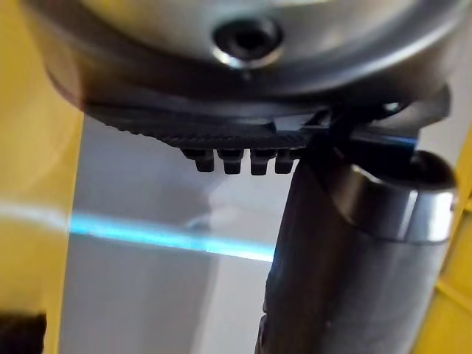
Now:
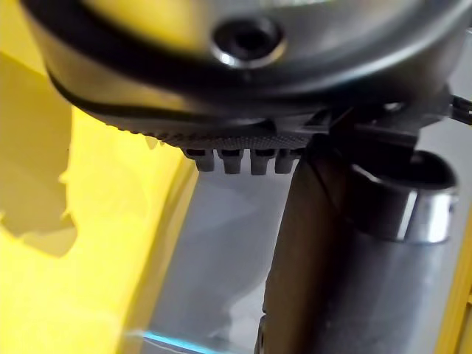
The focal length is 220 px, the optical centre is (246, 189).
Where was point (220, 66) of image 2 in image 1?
moved
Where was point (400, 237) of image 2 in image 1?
moved
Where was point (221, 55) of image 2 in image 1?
moved
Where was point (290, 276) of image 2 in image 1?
on the gripper
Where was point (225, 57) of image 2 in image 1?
moved
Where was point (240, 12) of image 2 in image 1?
moved
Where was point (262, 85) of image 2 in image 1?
on the gripper
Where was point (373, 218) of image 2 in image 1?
on the gripper
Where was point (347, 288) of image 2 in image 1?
on the gripper
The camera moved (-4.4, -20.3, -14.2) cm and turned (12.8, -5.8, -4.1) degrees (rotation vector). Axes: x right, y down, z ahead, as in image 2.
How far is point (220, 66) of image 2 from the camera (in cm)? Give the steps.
In image 1: it moved, so can't triangulate
Estimated depth ≈ 4.3 cm
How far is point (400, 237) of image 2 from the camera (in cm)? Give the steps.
In image 1: it moved, so can't triangulate
Estimated depth ≈ 4.2 cm
